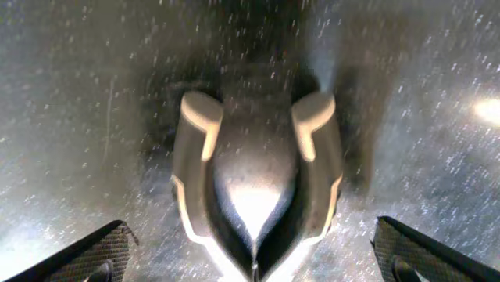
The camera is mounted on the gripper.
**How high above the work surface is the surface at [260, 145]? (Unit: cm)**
It's 0.0 centimetres up.

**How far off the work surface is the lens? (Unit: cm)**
It's 8.3 centimetres up.

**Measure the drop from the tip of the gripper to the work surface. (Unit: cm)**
The drop is 1.6 centimetres.

